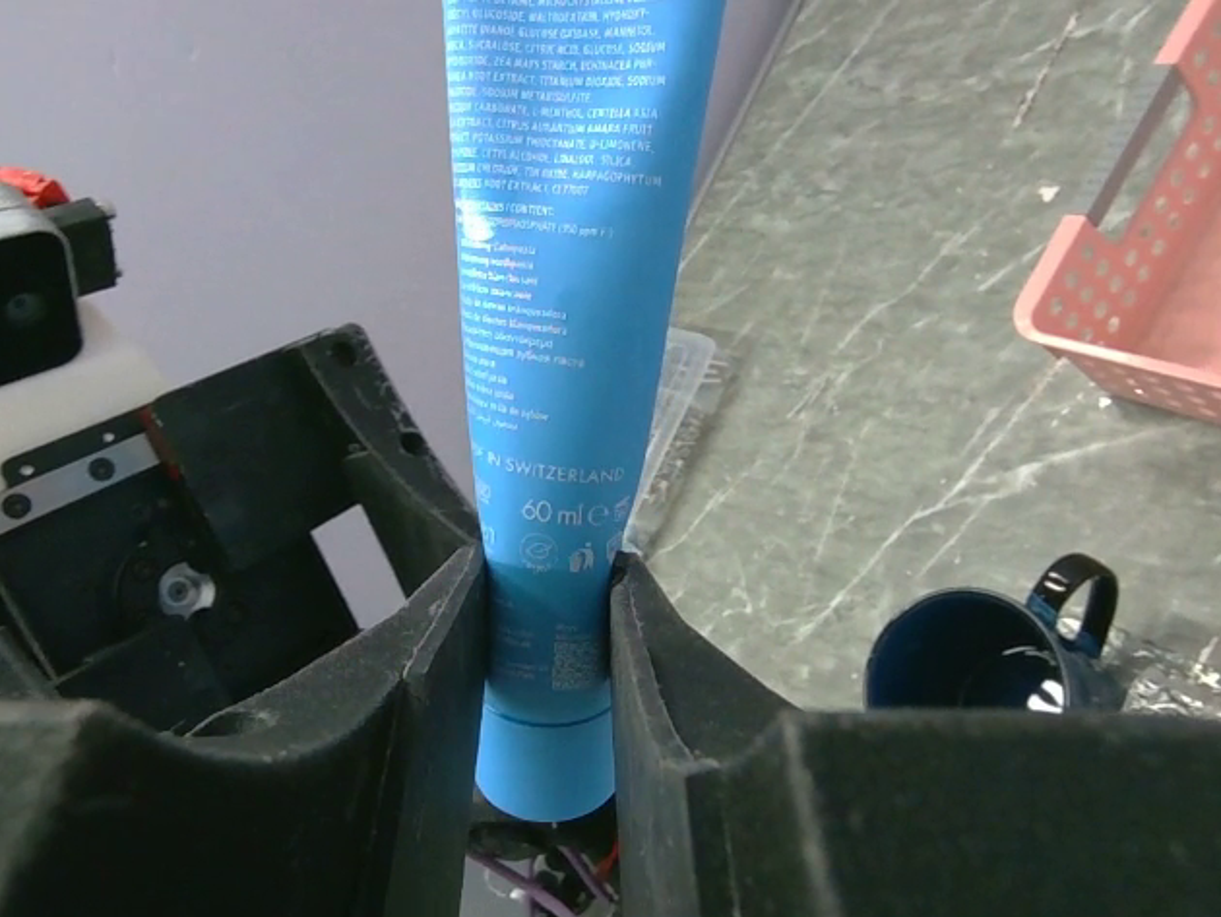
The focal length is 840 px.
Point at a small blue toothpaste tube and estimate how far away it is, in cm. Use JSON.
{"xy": [580, 76], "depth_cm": 10.4}
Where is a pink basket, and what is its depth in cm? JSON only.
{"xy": [1214, 311], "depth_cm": 41.5}
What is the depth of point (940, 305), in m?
0.541
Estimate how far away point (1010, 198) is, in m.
0.529
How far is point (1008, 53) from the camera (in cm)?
57.1
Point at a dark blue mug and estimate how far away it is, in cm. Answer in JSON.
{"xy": [973, 650], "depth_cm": 41.2}
